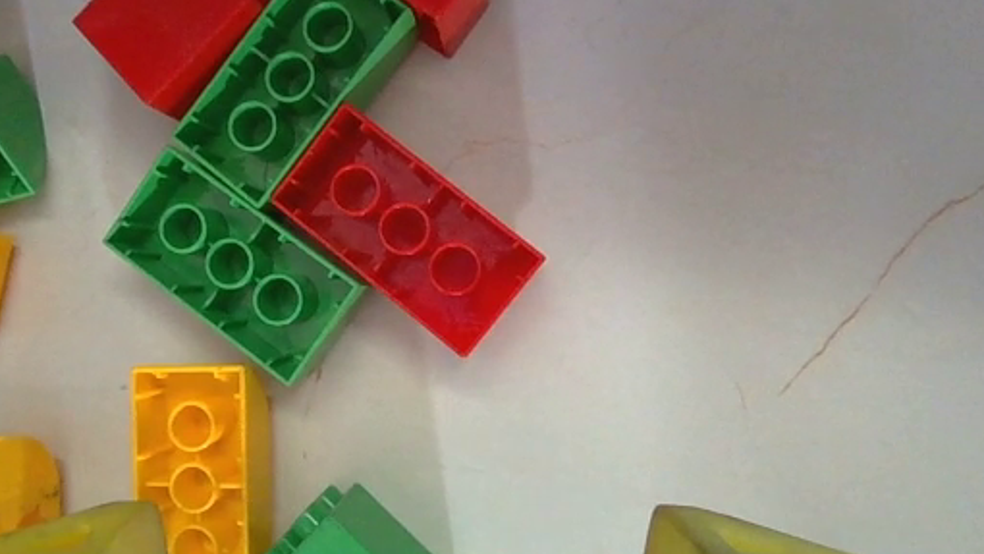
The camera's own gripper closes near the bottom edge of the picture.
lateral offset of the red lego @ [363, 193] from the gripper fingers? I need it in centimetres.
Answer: 1.1 cm left
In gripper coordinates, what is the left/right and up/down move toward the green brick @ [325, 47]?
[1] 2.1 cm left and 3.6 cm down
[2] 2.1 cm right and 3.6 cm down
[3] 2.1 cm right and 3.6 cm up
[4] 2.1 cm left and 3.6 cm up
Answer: [4] 2.1 cm left and 3.6 cm up
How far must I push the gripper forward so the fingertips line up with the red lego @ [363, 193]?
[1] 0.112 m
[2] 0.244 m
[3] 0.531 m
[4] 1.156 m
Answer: [1] 0.112 m
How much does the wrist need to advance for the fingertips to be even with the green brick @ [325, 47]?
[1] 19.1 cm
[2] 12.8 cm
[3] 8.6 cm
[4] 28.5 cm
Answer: [2] 12.8 cm
